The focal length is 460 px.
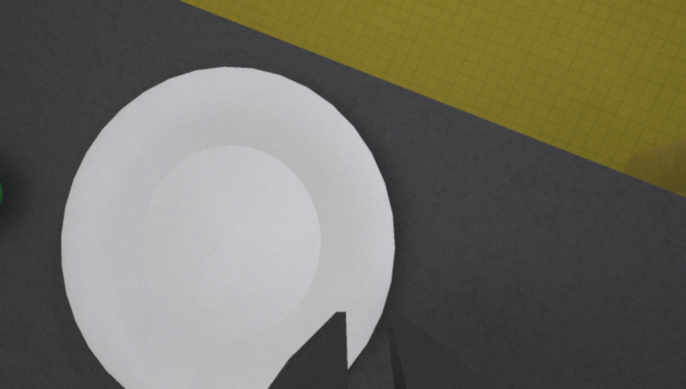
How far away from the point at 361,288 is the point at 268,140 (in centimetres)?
9.9

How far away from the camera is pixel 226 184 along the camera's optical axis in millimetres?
268

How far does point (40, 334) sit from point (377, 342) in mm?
213

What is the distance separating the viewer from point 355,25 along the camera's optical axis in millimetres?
999

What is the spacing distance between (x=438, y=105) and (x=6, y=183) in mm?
281

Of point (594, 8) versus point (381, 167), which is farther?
point (594, 8)

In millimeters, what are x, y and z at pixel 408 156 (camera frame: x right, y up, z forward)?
(36, 21, 254)

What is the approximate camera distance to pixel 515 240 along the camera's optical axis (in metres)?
0.24

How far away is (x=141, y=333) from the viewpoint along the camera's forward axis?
10.40 inches

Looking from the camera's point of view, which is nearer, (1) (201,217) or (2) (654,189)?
(2) (654,189)

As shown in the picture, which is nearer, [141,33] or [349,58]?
[141,33]

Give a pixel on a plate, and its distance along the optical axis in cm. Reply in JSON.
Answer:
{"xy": [224, 232], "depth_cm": 26.6}

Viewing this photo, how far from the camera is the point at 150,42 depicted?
0.29 m

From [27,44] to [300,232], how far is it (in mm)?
227

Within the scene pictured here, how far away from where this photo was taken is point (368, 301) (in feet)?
0.78

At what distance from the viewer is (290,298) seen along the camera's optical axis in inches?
10.10

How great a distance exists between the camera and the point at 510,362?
23.7 centimetres

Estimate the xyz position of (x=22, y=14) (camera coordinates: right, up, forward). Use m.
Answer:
(-0.215, 0.120, 0.306)
